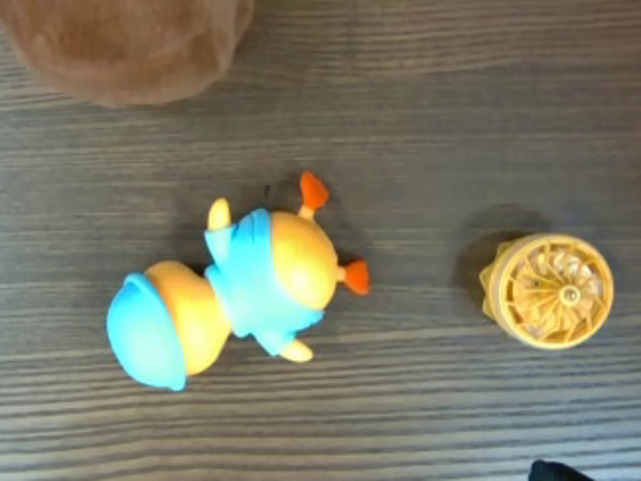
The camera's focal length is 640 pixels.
Input: Guess how far the spot at (225, 146) is from the lens. Report lengths in inches. Number only.
Output: 11.8
Input: I'd like the distance from the camera to the spot at (300, 166). Report lengths in inches. Number only.
Output: 12.0
Input: Say the depth of the spot at (596, 95). Report lengths in inches. Number only.
Output: 12.7
